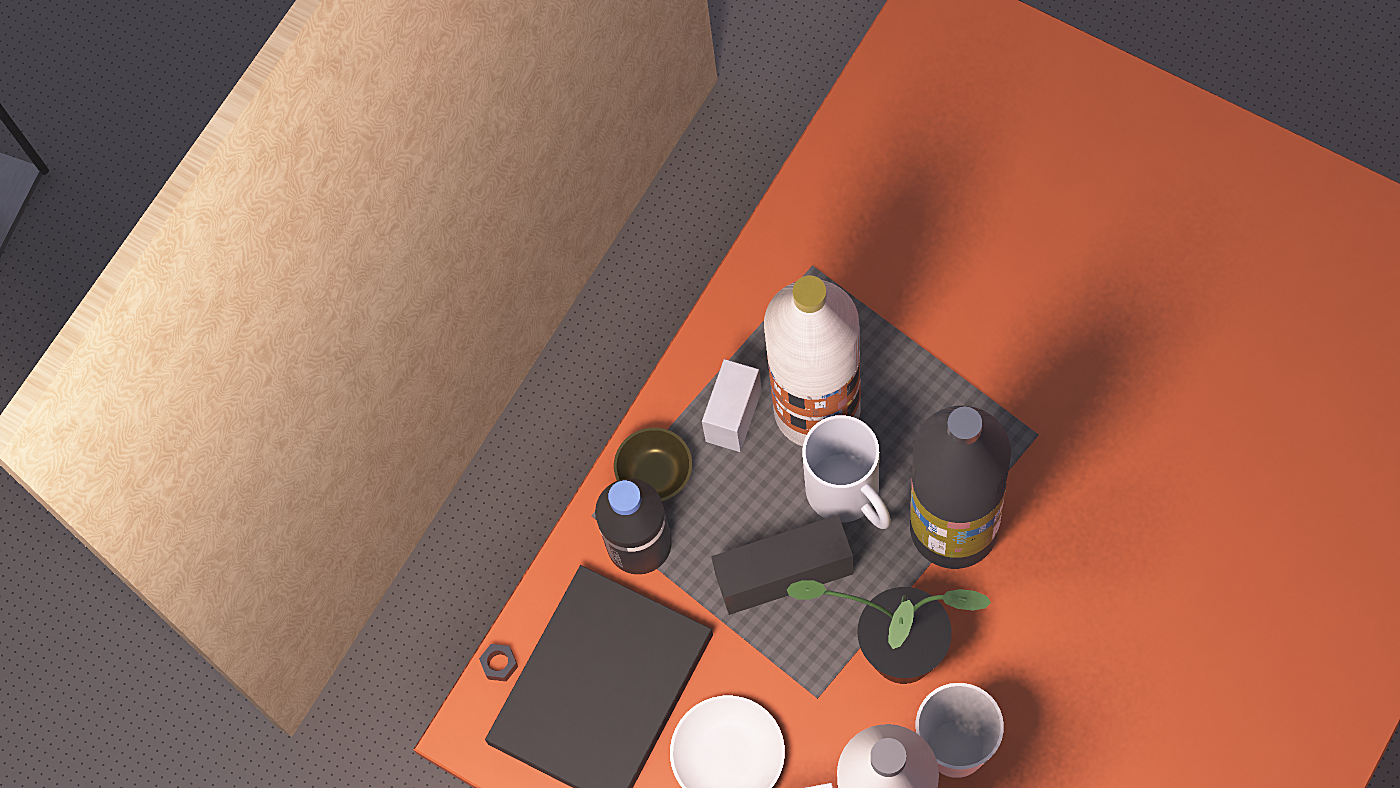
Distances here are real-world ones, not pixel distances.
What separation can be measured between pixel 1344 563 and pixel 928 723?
444 mm

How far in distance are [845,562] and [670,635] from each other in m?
0.18

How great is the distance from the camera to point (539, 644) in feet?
7.96

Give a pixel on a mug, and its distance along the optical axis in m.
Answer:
(843, 471), 2.485 m

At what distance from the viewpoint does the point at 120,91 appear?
11.101ft

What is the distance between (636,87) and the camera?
9.975 feet

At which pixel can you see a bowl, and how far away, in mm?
[727, 745], 2401 mm

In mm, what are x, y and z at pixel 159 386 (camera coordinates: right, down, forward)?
(-488, -7, 2245)

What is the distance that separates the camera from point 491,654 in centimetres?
244.0

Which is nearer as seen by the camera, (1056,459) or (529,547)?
(1056,459)

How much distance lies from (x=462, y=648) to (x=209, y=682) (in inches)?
12.52

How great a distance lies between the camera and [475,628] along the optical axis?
3093mm

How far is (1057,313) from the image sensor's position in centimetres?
253.4

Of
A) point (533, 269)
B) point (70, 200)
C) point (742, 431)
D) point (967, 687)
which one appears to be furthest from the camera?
point (70, 200)

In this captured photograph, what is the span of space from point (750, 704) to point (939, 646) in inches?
7.67

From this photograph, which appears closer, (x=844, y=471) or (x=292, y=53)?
(x=292, y=53)

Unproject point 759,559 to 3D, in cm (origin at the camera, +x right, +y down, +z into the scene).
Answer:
(5.7, 15.9, 239.6)

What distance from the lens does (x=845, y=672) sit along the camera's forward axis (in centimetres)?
242.2

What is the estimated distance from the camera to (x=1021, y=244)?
8.408 feet
